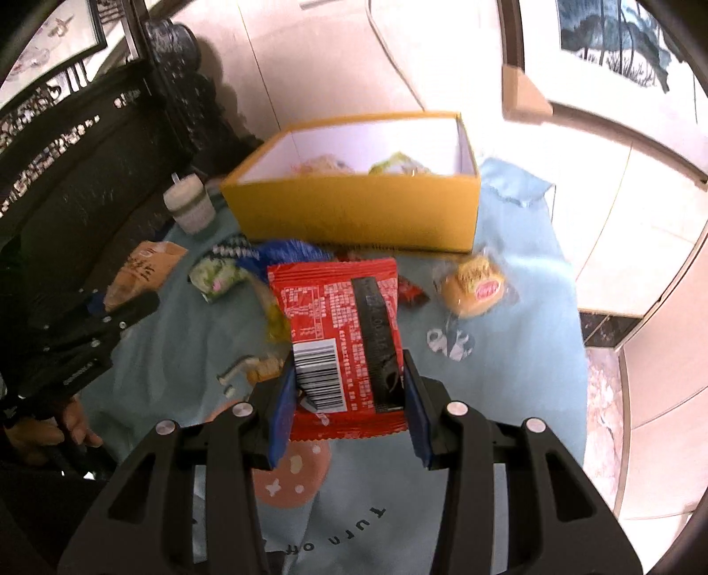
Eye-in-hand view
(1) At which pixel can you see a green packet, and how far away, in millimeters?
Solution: <217, 274>, 364 mm
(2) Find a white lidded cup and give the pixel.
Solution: <190, 207>
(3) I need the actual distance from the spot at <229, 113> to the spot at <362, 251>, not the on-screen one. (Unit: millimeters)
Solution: Roughly 512 mm.
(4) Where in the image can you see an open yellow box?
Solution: <354, 212>
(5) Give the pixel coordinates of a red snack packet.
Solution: <338, 318>
